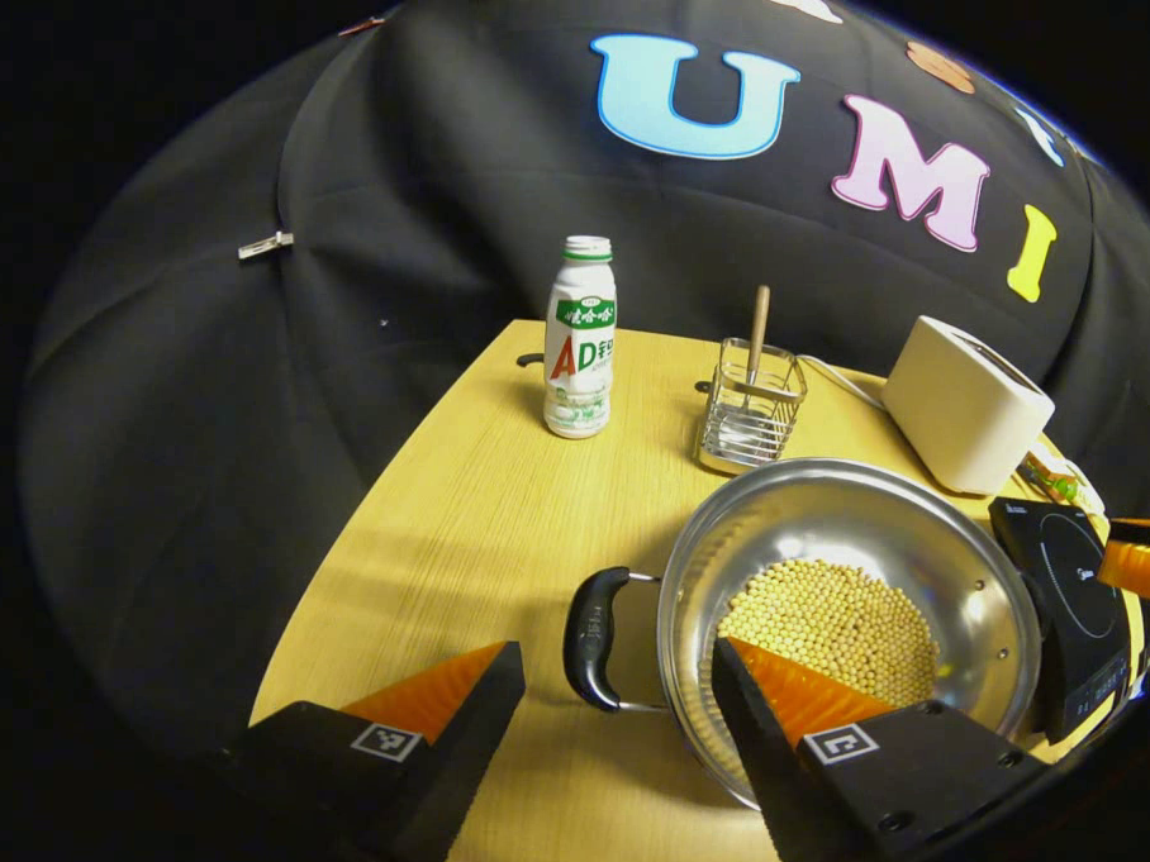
range the white toaster at (x=966, y=406) to the bottle at (x=578, y=356) (mm): 426
the pot or the bottle nearer camera: pot
the bottle measured width (mm): 56
the white toaster distance from lens (mm): 341
